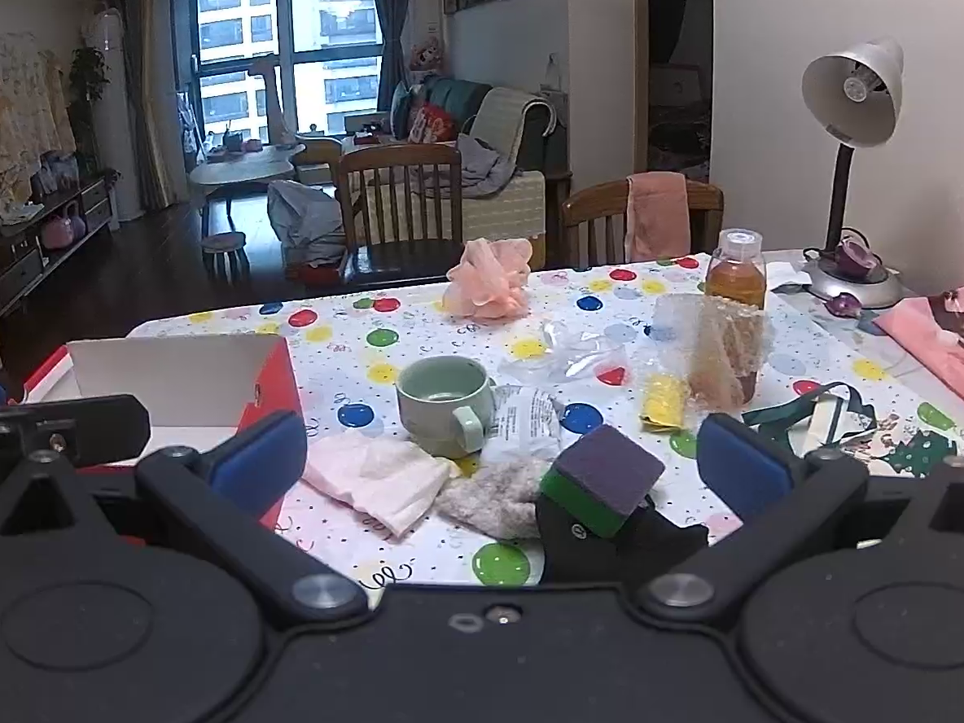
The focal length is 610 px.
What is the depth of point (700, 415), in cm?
58.3
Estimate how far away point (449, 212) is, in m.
2.224
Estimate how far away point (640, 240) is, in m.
1.486
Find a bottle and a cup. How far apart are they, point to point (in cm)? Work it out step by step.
Bottle: at (737, 269), depth ~ 56.8 cm
Cup: at (438, 412), depth ~ 52.5 cm
Difference across the image ~ 31.3 cm
Depth difference = 56.8 - 52.5 = 4.3 cm
Distance = sqrt(difference across the image**2 + depth difference**2) = sqrt(31.3**2 + 4.3**2) = 31.6 cm
